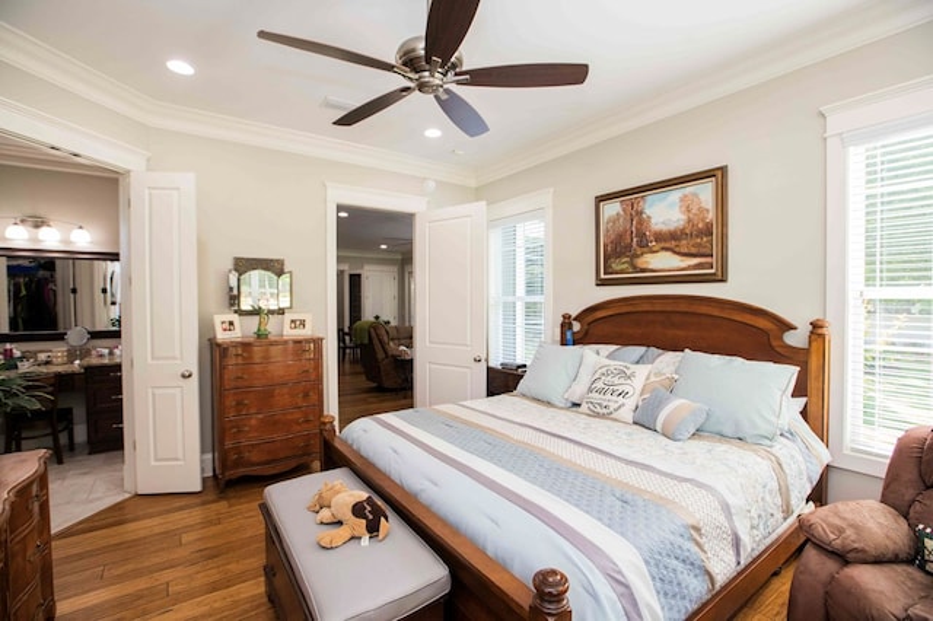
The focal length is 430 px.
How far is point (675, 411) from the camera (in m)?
2.230
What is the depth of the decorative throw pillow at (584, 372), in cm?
289.5
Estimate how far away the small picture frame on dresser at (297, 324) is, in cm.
375.8
